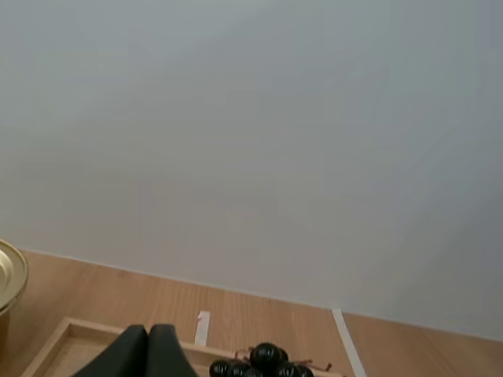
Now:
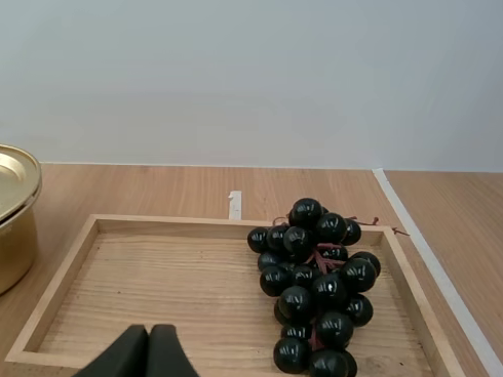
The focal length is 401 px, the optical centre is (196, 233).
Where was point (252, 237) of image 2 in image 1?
[214, 368]
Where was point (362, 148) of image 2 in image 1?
[325, 289]
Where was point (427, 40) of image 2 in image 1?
[385, 211]
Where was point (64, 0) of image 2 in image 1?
[82, 121]
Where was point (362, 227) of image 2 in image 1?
[316, 373]
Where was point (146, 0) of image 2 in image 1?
[154, 135]
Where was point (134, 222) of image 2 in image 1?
[105, 333]
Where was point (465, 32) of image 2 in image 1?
[416, 211]
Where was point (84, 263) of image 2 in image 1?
[49, 368]
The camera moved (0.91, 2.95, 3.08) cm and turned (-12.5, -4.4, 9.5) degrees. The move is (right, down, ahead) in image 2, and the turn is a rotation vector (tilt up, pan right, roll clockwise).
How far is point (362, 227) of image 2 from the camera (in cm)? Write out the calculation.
Match in image 1: (316, 373)
Lens distortion: small
With the camera's turn undone = (316, 373) rotated by (12.5, 4.4, -9.5) degrees = (358, 260)
Disparity in y = 260 - 227 = 33 px
Pixels from centre = 260 - 233 = 27 px
Depth = (focal length * move down - pixels from centre * move ahead) / disparity = (401 * 2.95 - 27 * 3.08) / 33 = (1182.95 - 83.16) / 33 = 1099.79 / 33 = 33.3 cm
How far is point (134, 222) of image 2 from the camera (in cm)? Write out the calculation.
Match in image 1: (105, 333)
Lens distortion: small
With the camera's turn undone = (105, 333) rotated by (12.5, 4.4, -9.5) degrees = (149, 254)
Disparity in y = 254 - 222 = 32 px
Pixels from centre = 254 - 233 = 21 px
Depth = (focal length * move down - pixels from centre * move ahead) / disparity = (401 * 2.95 - 21 * 3.08) / 32 = (1182.95 - 64.68) / 32 = 1118.27 / 32 = 34.9 cm
